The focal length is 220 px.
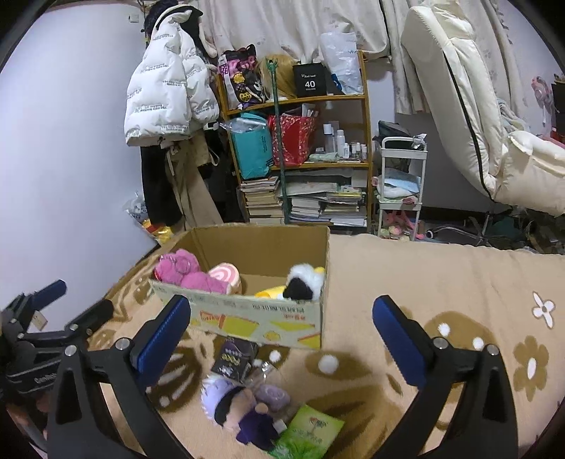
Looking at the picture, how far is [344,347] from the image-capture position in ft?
0.877

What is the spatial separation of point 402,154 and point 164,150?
3.596ft

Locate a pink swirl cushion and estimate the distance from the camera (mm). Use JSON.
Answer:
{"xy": [226, 278], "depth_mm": 338}

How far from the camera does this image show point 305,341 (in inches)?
10.24

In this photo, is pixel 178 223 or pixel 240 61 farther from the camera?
pixel 178 223

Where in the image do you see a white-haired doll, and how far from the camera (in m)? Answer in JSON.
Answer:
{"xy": [237, 405], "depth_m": 0.174}

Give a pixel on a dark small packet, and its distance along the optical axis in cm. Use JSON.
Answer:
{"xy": [233, 357], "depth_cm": 25.9}

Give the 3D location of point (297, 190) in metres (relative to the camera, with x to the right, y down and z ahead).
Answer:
(0.084, -0.232, 1.122)

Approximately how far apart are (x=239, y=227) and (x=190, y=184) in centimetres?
88.9

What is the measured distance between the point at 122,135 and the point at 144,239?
2.229 feet

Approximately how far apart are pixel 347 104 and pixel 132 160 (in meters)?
1.297

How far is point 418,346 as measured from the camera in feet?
0.200

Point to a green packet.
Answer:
[307,434]

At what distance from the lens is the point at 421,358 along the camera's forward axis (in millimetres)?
56

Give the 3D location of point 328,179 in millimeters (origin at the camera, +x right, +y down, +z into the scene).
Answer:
(248, -291, 1103)

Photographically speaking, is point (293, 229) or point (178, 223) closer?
point (293, 229)

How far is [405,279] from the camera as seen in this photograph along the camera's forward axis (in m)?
0.349

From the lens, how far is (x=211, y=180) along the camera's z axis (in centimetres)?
118.8

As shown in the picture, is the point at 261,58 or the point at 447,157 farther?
the point at 447,157

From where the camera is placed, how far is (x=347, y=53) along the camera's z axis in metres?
0.685

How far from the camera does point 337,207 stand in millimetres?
1130
